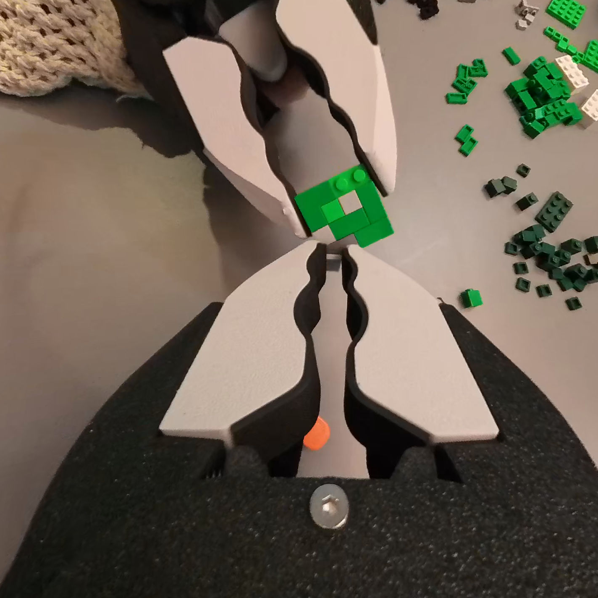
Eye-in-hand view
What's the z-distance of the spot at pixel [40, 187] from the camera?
about 20.3 centimeters
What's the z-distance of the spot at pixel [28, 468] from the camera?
about 17.5 centimeters
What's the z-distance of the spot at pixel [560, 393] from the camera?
about 20.2 centimeters
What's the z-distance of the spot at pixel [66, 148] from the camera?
about 20.9 centimeters
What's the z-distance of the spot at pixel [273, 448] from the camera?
about 7.4 centimeters
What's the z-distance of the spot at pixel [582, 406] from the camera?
about 20.1 centimeters
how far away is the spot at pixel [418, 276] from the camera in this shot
about 21.1 centimeters
